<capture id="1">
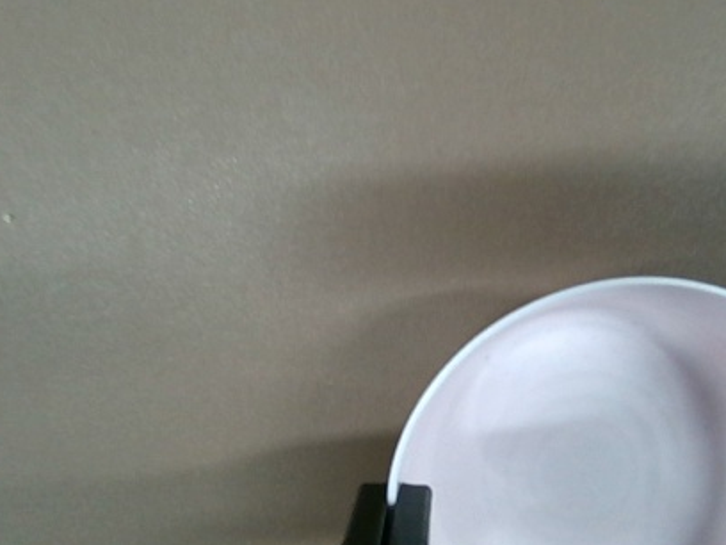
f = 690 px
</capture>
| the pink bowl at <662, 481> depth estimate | 7.2 inches |
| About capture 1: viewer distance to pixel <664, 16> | 6.9 inches |
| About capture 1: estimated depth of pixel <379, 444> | 7.5 inches |
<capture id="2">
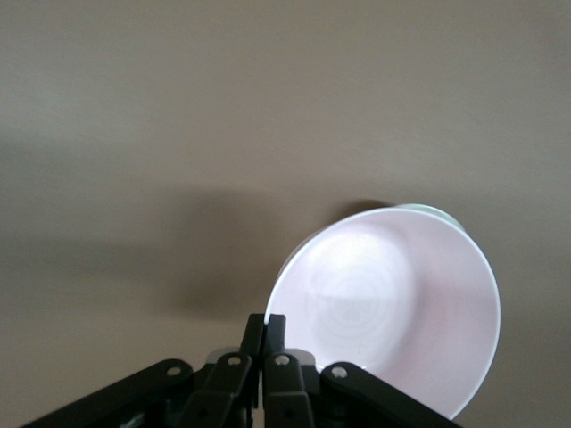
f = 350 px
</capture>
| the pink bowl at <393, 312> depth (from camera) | 7.9 inches |
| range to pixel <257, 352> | 5.2 inches |
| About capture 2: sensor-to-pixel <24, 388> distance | 11.5 inches |
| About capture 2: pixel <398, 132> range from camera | 12.3 inches |
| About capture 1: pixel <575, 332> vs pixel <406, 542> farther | Pixel <575, 332> |
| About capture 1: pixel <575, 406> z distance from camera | 7.2 inches |
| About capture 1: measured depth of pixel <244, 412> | 7.5 inches |
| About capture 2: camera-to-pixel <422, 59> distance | 12.1 inches |
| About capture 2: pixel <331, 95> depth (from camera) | 11.8 inches |
